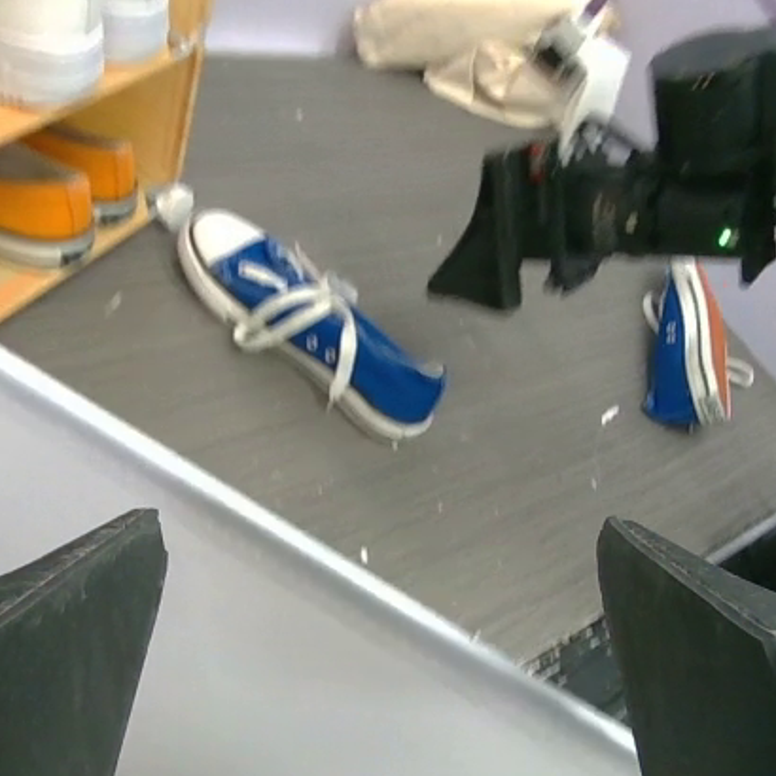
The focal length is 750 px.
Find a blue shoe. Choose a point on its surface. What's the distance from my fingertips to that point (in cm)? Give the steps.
Where the fingertips would meet: pixel (379, 527), depth: about 14.9 cm
Blue shoe: pixel (282, 305), depth: about 56.0 cm
Forward = object depth - fingertip depth = 56.0 - 14.9 = 41.1 cm
Right of the fingertips: about -7.8 cm
Down from the fingertips: about -11.9 cm
Distance = sqrt(forward^2 + right^2 + down^2) = sqrt(41.1^2 + (-7.8)^2 + (-11.9)^2) = 43.5 cm
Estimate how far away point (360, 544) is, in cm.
52.8
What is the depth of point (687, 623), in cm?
10.7
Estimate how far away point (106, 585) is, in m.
0.12
